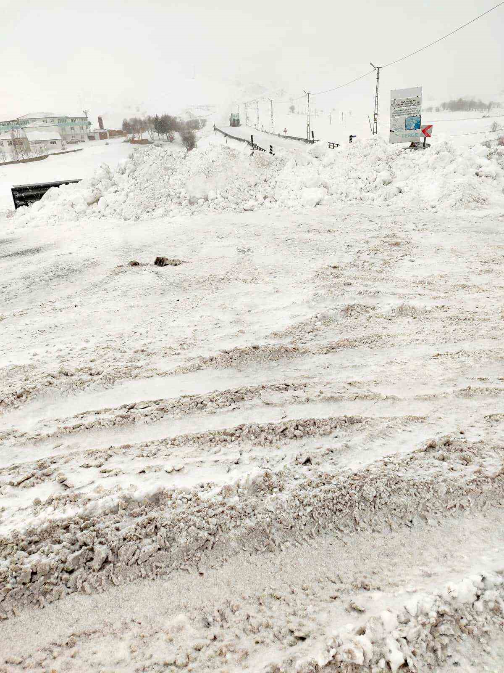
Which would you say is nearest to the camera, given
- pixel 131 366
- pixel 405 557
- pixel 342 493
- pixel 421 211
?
pixel 405 557

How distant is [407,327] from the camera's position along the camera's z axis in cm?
451

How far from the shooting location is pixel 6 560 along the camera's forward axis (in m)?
2.10

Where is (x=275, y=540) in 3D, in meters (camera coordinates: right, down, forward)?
(0.13, 1.15, 2.21)

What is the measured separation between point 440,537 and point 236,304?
12.4 feet

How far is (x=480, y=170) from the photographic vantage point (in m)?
10.9

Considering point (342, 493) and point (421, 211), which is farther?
point (421, 211)

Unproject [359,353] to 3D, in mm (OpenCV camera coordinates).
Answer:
(1115, 180, 4066)

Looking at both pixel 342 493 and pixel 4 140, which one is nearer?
pixel 342 493

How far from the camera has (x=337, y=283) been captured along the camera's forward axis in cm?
586

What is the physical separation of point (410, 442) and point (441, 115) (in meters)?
96.9

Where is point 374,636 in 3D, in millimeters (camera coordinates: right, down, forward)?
(506, 1239, 1625)

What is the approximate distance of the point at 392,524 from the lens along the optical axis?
89.4 inches

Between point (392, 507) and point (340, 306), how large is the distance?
10.1ft

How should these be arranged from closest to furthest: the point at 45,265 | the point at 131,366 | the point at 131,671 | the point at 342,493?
the point at 131,671
the point at 342,493
the point at 131,366
the point at 45,265

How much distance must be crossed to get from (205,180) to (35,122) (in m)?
78.0

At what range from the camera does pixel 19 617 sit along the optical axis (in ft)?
6.14

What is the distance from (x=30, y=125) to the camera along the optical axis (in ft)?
226

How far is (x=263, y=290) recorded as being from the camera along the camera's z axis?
5.85 meters

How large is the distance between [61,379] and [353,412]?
273cm

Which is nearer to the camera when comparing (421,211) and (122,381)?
(122,381)

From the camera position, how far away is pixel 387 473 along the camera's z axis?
8.42ft

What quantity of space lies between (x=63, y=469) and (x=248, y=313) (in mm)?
2930
